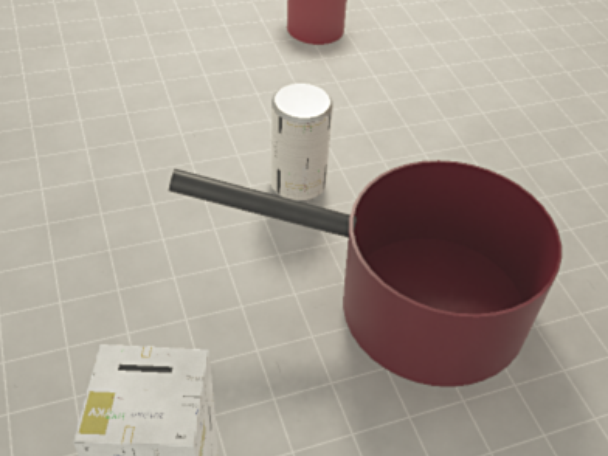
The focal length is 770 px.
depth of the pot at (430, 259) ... 0.83 meters.
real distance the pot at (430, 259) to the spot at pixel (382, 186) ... 0.12 meters.
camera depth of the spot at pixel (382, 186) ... 0.77 meters.
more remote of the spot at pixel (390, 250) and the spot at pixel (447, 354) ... The spot at pixel (390, 250).
